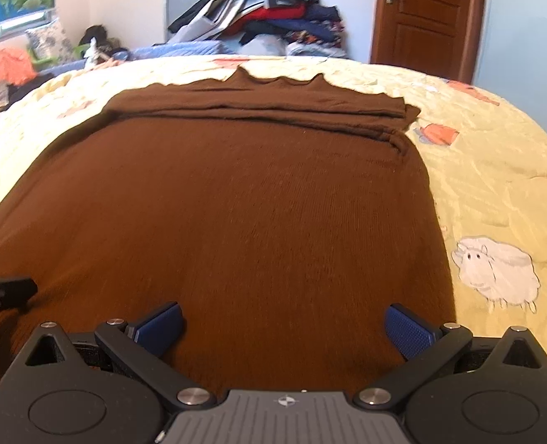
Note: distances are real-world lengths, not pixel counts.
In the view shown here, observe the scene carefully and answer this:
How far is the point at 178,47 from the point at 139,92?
0.76 meters

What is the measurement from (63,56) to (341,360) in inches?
110.18

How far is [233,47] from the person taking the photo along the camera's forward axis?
1819mm

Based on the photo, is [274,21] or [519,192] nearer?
[519,192]

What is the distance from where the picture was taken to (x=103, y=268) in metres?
0.17

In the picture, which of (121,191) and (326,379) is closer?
(326,379)

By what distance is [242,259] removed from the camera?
0.17 metres

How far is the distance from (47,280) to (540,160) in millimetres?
569

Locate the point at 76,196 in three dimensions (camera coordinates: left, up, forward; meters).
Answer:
(0.172, 0.024, 0.230)

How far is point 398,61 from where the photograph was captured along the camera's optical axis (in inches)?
84.04

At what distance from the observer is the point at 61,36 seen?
175.9 cm

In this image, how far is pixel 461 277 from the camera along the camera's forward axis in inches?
6.48

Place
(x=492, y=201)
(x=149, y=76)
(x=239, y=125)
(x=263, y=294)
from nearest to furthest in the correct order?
1. (x=263, y=294)
2. (x=492, y=201)
3. (x=239, y=125)
4. (x=149, y=76)

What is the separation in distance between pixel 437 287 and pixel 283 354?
92 millimetres

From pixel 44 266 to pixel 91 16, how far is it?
3339mm

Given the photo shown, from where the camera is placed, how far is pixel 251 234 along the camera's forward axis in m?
0.19

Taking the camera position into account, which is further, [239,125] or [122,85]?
[122,85]

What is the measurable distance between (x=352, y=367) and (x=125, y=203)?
194mm

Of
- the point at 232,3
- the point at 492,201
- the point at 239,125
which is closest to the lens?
the point at 492,201

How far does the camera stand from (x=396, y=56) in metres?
2.11

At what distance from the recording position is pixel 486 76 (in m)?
1.06

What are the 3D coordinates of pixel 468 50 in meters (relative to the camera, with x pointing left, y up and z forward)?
(-0.945, 0.863, 1.118)

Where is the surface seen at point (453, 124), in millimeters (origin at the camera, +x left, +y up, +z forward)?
(-258, 145, 377)
